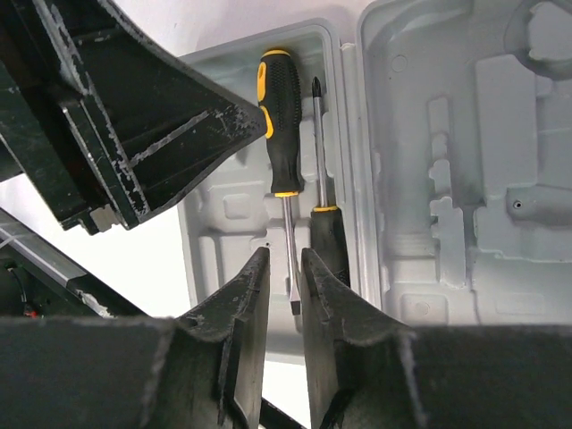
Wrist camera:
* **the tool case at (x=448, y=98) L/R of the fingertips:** right
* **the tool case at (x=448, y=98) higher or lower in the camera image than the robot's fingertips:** higher
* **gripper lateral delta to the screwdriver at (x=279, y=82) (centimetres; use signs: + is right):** -0.3
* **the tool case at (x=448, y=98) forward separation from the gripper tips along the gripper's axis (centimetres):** 8.2
